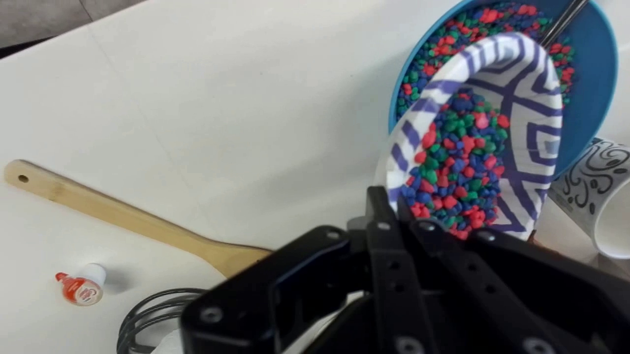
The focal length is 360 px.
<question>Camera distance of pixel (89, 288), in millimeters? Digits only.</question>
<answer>357</answer>
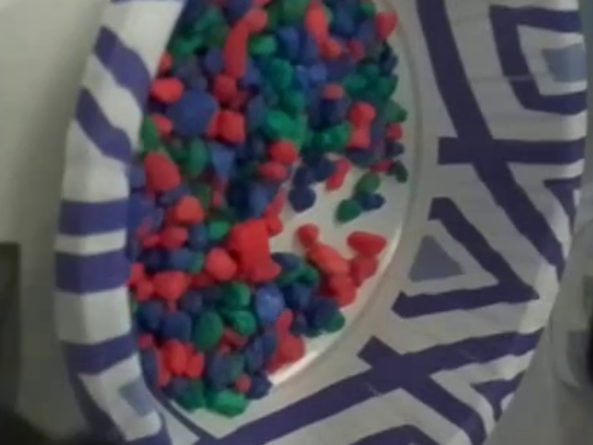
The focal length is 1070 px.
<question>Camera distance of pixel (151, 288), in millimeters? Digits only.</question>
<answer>201</answer>
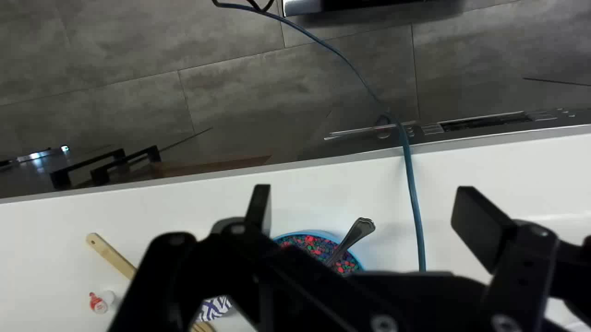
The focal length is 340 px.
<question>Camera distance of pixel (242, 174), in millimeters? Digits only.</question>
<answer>522</answer>
